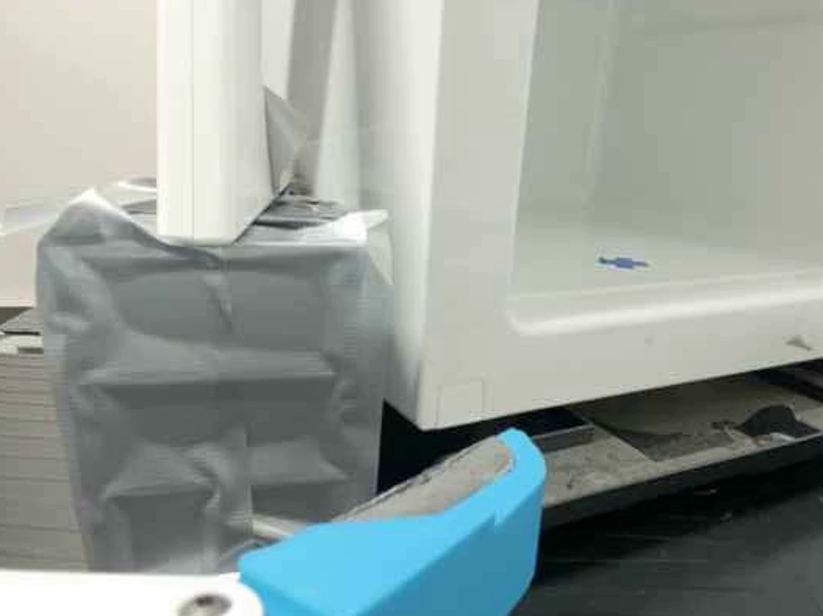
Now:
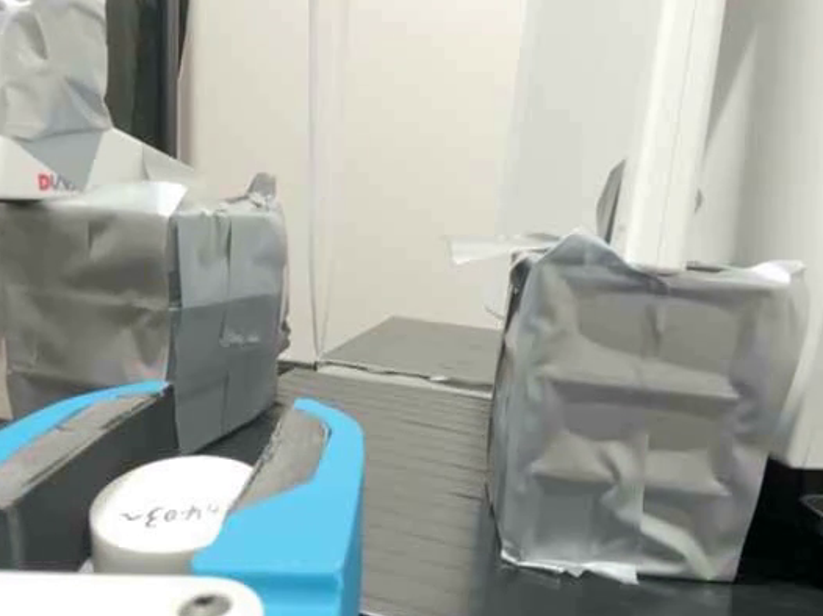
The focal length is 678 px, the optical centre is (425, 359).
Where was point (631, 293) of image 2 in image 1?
[177, 270]
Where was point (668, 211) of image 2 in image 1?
[199, 166]
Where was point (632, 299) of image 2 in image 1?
[182, 277]
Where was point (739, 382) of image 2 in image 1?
[332, 357]
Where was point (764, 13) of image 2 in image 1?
out of view
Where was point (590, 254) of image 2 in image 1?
[107, 228]
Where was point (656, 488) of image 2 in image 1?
[265, 485]
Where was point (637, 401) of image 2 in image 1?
[220, 394]
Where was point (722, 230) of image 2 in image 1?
[349, 167]
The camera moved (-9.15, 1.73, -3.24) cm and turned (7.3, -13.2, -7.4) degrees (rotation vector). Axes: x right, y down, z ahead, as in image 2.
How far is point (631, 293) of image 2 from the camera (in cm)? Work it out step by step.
In image 1: (177, 270)
Lens distortion: small
Without the rotation = (177, 270) rotated by (-7.3, 13.2, 7.4) degrees = (352, 340)
Disparity in x = 352 - 631 = -279 px
Pixels from centre = 352 - 425 = -73 px
Depth = (focal length · move right - pixels from centre · move ahead) / disparity = (678 · (-9.15) - (-73) · (-3.24)) / (-279) = (-6203.7 - 236.52) / (-279) = -6440.22 / (-279) = 23.1 cm
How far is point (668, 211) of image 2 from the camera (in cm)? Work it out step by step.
In image 1: (199, 166)
Lens distortion: small
Without the rotation = (199, 166) rotated by (-7.3, 13.2, 7.4) degrees = (386, 247)
Disparity in x = 386 - 668 = -282 px
Pixels from centre = 386 - 425 = -39 px
Depth = (focal length · move right - pixels from centre · move ahead) / disparity = (678 · (-9.15) - (-39) · (-3.24)) / (-282) = (-6203.7 - 126.36) / (-282) = -6330.06 / (-282) = 22.4 cm
